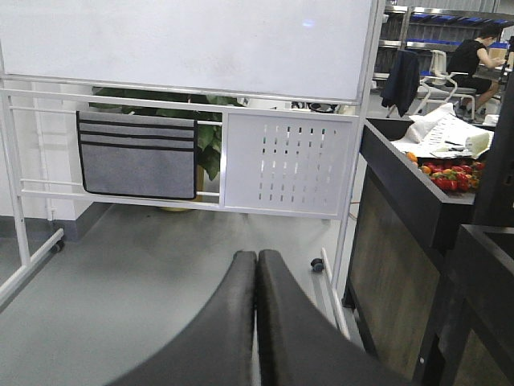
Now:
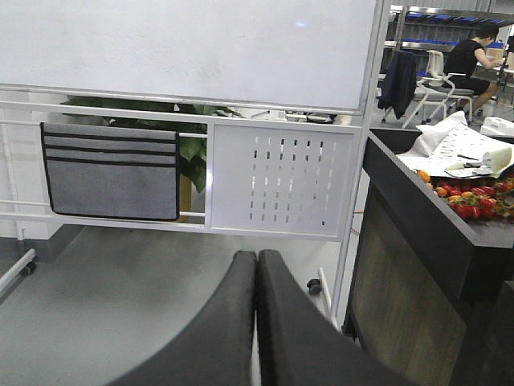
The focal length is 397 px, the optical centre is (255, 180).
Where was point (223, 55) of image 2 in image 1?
[237, 51]
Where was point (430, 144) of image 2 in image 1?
[421, 132]
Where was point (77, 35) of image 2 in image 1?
[110, 34]
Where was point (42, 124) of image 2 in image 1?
[77, 112]
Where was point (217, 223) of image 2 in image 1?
[229, 202]
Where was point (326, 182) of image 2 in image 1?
[327, 165]
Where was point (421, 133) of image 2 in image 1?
[412, 122]
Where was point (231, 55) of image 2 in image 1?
[244, 52]
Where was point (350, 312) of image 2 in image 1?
[349, 284]
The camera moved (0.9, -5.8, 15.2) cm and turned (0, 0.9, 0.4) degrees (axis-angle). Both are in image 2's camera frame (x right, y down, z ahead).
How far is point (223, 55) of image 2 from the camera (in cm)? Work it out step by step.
Same point in image 1: (237, 51)
Lens distortion: small
With the camera's turn undone = (237, 51) rotated by (0, -0.9, -0.4) degrees = (230, 51)
Shift in x = 230 - 223 = 7 px, too small to triangulate
Depth by eye: about 108.9 cm
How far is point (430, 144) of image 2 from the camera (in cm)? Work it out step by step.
Same point in image 1: (421, 132)
Lens distortion: small
With the camera's turn undone = (421, 132) rotated by (0, -0.9, -0.4) degrees = (413, 131)
Shift in x = 413 - 430 = -17 px
Pixels from centre = 413 - 255 = 158 px
Depth = (focal length * move right - pixels from centre * move ahead) / shift = (397 * 0.9 - 158 * 15.2) / (-17) = (357.3 - 2401.6) / (-17) = -2044.3 / (-17) = 120.3 cm
